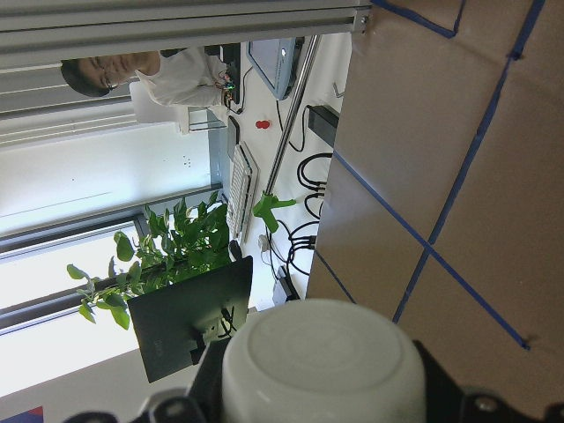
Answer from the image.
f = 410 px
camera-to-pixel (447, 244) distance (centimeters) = 50.9
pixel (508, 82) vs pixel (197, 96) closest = pixel (508, 82)
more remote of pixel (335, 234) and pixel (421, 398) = pixel (335, 234)
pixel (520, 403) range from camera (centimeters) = 46.9
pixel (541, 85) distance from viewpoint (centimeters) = 35.8
